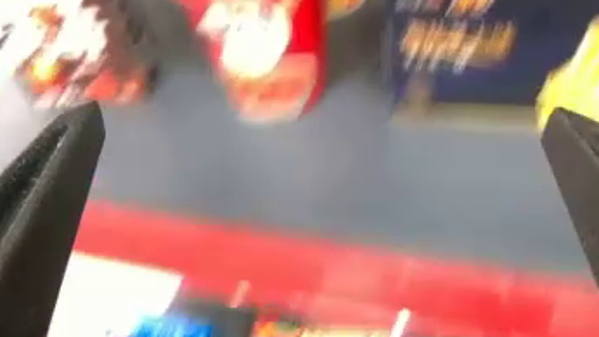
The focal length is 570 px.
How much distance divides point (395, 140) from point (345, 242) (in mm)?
75

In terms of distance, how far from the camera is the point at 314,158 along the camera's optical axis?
0.332 meters

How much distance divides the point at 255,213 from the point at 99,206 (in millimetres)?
96

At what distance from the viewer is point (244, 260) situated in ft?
1.003

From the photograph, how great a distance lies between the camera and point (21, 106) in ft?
1.360

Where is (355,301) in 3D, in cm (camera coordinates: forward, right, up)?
(29.3, 2.8, -6.8)

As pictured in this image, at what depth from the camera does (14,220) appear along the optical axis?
89 mm

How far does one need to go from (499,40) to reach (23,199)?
254mm

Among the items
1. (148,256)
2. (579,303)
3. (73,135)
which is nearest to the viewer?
(73,135)

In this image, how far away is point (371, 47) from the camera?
0.396 metres

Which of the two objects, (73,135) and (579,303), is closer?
(73,135)

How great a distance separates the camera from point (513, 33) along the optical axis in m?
0.284

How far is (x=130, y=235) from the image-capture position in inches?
13.12

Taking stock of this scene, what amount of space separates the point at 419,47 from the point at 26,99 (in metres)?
0.292

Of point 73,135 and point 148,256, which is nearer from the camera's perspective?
point 73,135

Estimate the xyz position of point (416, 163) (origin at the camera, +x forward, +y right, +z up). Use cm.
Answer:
(31.8, 6.4, 0.3)

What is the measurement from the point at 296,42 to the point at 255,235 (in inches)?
4.26

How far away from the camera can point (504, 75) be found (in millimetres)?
303

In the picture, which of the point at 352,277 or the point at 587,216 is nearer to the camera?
the point at 587,216

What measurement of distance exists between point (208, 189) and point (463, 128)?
0.151 meters

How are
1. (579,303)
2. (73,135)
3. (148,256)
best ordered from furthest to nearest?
(148,256)
(579,303)
(73,135)

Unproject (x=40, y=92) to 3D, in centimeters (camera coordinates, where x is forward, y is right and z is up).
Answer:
(40.0, -18.7, 5.5)

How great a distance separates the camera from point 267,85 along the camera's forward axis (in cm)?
33.1
